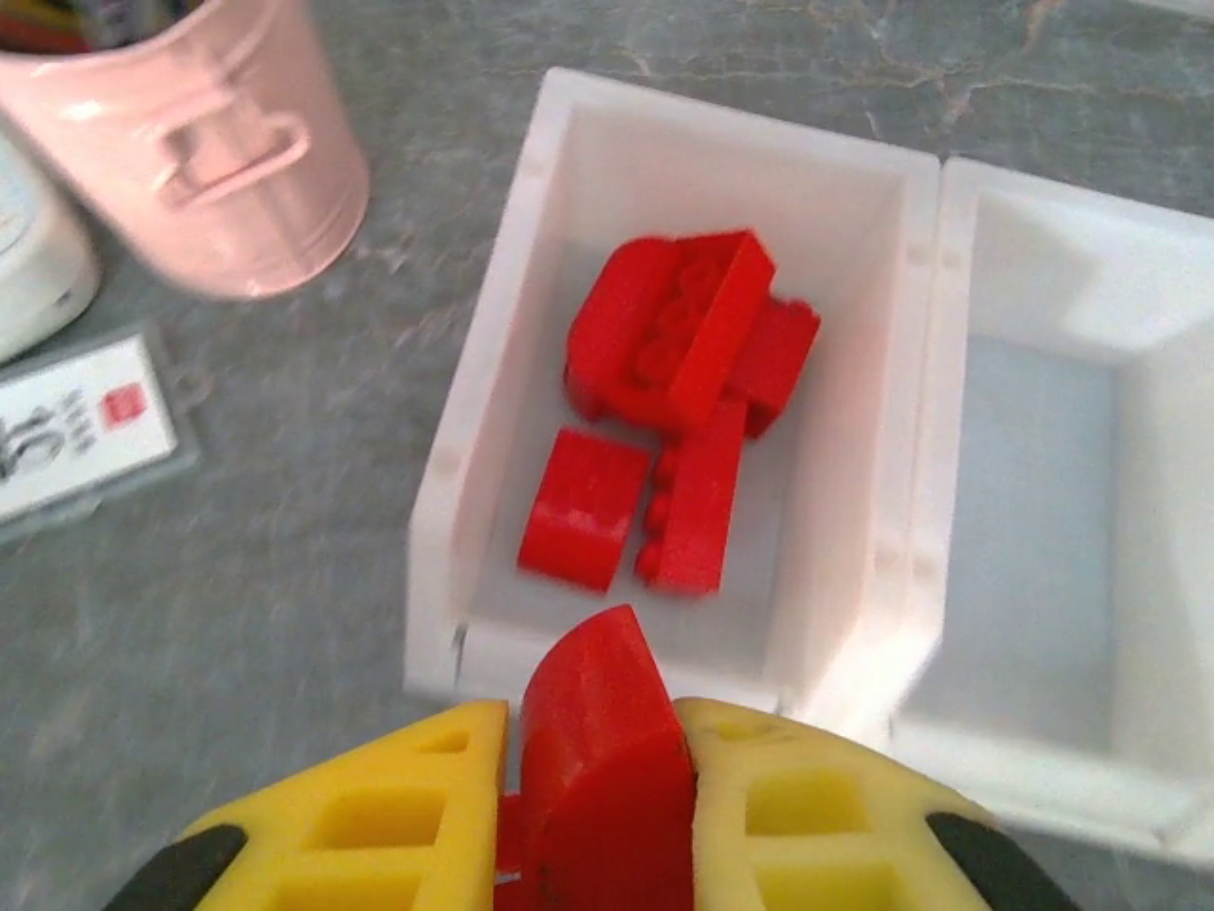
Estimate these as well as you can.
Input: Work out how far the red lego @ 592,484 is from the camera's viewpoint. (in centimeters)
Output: About 24.2 centimeters.
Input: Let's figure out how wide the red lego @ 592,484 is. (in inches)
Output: About 1.2 inches.
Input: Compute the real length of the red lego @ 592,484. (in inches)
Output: About 1.9 inches.
